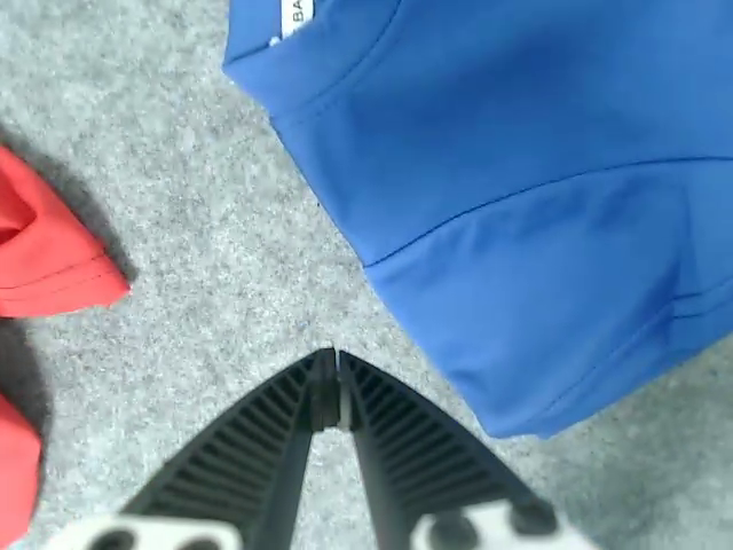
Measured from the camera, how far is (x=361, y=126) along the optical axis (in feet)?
0.60

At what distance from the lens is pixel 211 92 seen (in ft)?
0.61

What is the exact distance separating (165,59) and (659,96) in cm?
17.1

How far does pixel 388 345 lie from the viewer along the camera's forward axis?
206 millimetres

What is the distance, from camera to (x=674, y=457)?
0.21 meters

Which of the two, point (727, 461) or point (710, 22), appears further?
point (727, 461)

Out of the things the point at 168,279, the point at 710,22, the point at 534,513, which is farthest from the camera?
the point at 168,279

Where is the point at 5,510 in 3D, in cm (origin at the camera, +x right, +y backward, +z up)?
(-15.8, -22.6, -10.3)

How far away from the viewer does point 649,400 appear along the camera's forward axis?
0.20m

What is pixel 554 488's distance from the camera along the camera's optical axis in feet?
0.71

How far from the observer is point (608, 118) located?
0.583 feet

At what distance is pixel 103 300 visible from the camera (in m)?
0.20

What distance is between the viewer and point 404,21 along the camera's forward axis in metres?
0.17

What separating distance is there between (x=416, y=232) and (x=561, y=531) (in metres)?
0.13

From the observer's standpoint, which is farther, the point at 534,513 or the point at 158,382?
the point at 158,382

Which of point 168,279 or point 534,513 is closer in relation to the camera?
point 534,513

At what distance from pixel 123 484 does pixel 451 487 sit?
0.655ft

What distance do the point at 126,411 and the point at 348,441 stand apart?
96 millimetres

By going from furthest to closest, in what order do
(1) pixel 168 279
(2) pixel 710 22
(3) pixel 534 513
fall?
(1) pixel 168 279
(2) pixel 710 22
(3) pixel 534 513

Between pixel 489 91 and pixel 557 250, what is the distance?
62 mm

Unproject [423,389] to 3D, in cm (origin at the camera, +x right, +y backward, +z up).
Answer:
(2.4, -20.9, -4.6)

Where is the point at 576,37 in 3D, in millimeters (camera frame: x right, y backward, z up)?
(70, -172, 79)

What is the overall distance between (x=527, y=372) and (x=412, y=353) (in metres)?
0.04
